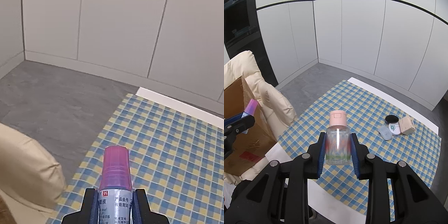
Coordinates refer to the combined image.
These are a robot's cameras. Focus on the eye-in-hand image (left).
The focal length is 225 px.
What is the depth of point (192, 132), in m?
0.50
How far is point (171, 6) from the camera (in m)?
0.98
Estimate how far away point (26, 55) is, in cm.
147.5
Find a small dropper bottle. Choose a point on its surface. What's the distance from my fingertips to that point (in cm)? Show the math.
Where the fingertips would meet: pixel (111, 198), depth: about 13.1 cm
Small dropper bottle: pixel (115, 203), depth: about 10.7 cm
Ahead = object depth - fingertip depth = 10.7 - 13.1 = -2.4 cm
Right of the fingertips: about 0.2 cm
Down from the fingertips: about -0.3 cm
Total distance = sqrt(ahead^2 + right^2 + down^2) = sqrt((-2.4)^2 + 0.2^2 + (-0.3)^2) = 2.4 cm
